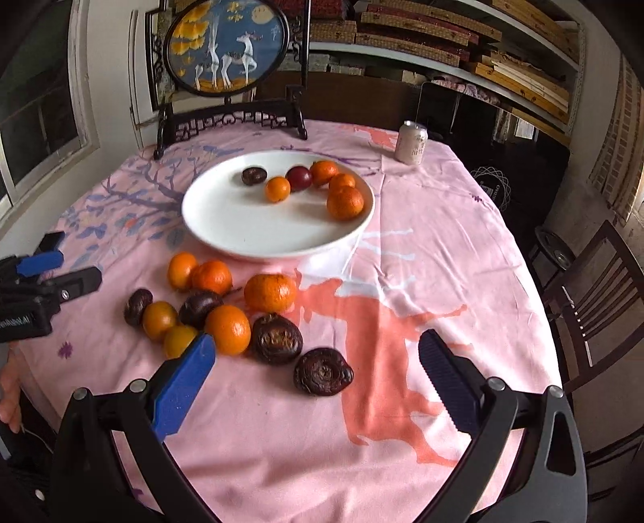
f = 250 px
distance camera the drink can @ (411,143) 17.9 inches
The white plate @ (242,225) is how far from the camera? 11.7 inches
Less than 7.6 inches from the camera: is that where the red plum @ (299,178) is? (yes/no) No
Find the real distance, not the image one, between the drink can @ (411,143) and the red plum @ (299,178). 11.4 inches
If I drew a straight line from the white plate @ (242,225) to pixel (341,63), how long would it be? 49.3 inches
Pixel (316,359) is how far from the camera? 6.9 inches
